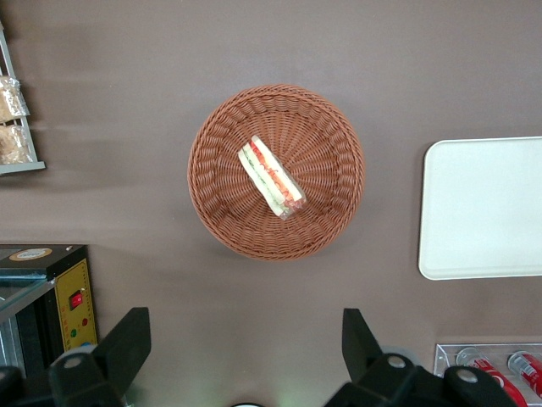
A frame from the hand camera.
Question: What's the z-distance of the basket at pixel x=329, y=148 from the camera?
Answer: From where the picture was taken, the basket at pixel x=329, y=148 is about 57.5 centimeters away.

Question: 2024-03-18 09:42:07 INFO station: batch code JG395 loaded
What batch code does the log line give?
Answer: JG395

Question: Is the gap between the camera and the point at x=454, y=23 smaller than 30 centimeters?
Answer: no

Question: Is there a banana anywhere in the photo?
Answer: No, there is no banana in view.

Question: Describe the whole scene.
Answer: A round brown wicker basket holding a wrapped sandwich sits near the middle of a plain grey-brown surface. A white tray is on the right, red cans sit in a clear container at the lower right, and a black and yellow machine is at the lower left. Wrapped items on a rack show at the upper left, and black gripper parts reach in from the bottom edge.

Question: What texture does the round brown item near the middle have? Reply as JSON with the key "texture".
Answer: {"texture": "woven"}

